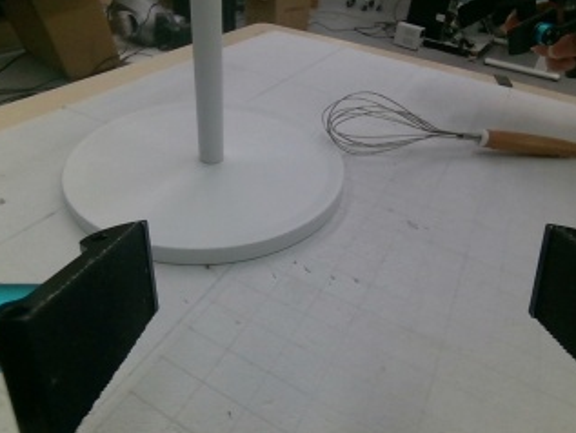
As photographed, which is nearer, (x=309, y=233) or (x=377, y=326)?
(x=377, y=326)

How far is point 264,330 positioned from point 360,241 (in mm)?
95

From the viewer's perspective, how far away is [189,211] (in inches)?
10.20

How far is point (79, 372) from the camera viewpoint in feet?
0.21

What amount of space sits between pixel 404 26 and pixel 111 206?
3.03m

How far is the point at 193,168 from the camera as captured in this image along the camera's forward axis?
0.30m

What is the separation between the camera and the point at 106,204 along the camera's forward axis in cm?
25.8

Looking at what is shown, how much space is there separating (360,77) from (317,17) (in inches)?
126.27

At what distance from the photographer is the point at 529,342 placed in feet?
0.69

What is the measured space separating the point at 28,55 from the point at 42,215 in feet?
8.00

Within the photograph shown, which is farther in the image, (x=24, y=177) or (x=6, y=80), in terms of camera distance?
(x=6, y=80)

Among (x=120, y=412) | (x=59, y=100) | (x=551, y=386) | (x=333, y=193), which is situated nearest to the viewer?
(x=120, y=412)

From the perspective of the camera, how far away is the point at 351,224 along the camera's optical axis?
0.28m

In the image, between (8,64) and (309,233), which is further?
(8,64)

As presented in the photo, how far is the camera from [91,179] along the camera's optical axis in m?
0.28

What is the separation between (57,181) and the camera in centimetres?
29.2

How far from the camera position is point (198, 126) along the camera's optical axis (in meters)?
0.29

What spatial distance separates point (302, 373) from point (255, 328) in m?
0.03

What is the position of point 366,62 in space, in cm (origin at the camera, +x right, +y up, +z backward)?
(11.4, 22.4, -56.9)

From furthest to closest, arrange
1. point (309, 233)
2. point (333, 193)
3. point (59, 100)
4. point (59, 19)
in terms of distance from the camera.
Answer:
point (59, 19), point (59, 100), point (333, 193), point (309, 233)

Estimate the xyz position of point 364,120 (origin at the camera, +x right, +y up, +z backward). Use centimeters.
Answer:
(8.1, 10.1, -41.4)

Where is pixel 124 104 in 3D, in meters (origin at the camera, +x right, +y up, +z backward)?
(-0.163, 0.111, -0.398)

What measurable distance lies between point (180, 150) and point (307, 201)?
0.379 ft
